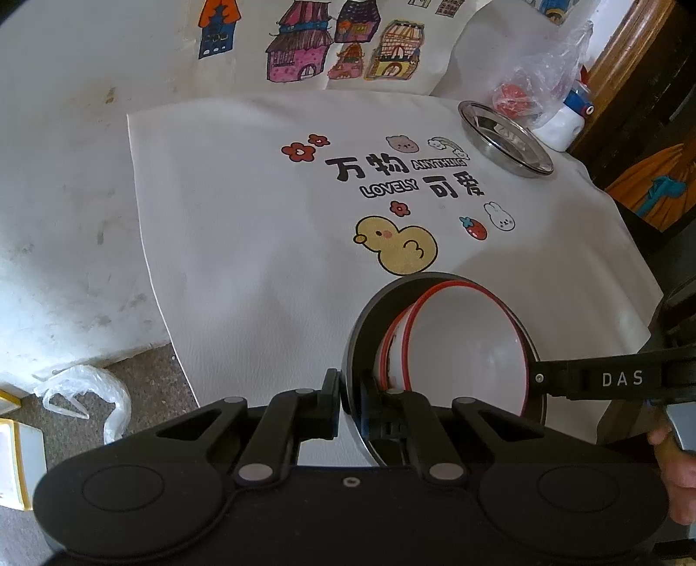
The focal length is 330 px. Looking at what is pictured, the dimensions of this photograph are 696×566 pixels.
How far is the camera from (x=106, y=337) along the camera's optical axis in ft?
1.870

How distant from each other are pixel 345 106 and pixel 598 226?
43.6 cm

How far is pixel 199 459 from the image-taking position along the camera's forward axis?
6.0 centimetres

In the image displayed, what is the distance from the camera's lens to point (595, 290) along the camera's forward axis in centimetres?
32.4

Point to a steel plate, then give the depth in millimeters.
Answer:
[364, 330], 146 millimeters

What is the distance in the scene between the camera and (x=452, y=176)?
0.333m

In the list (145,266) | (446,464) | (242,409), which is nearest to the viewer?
(446,464)

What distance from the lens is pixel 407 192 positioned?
29.5 cm

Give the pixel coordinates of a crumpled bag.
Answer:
[117, 402]

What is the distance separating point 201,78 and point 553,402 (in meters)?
0.472

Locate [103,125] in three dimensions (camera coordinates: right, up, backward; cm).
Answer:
(-27.3, 19.3, -24.0)

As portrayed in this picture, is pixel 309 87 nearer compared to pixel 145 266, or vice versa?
pixel 309 87

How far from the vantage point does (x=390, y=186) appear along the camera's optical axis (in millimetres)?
292

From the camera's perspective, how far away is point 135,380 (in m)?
0.683

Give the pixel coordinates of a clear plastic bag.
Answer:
(535, 82)

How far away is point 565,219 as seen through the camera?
1.240 ft

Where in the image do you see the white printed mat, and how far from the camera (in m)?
[244, 227], 0.225 m

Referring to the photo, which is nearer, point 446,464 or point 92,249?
point 446,464

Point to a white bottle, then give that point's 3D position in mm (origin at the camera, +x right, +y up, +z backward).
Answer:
(565, 122), at (408, 338, -449)

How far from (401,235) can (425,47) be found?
330 mm

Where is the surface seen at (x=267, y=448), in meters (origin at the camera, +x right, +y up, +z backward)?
(-0.019, -0.034, -0.068)

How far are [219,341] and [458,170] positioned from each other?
1.035 ft

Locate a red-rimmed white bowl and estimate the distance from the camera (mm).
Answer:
[470,348], 165 mm
